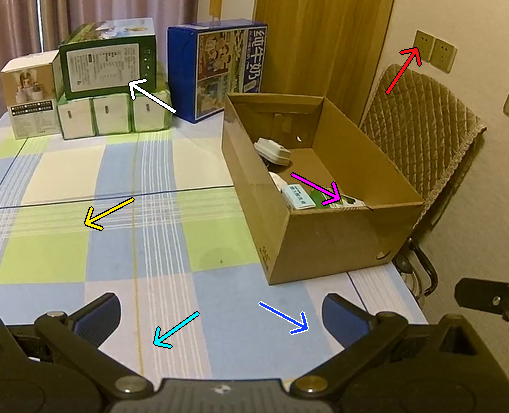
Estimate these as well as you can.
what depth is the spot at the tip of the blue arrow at 36.2cm.
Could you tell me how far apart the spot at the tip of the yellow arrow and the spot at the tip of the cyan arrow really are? 23.6cm.
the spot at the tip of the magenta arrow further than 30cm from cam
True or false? True.
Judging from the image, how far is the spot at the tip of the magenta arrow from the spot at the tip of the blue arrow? 20.8cm.
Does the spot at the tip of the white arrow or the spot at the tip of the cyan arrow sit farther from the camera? The spot at the tip of the white arrow.
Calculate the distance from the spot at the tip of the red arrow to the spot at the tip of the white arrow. 87.7cm.
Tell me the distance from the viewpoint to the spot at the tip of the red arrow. 82.4cm.
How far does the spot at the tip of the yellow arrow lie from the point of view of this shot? 43.5cm.
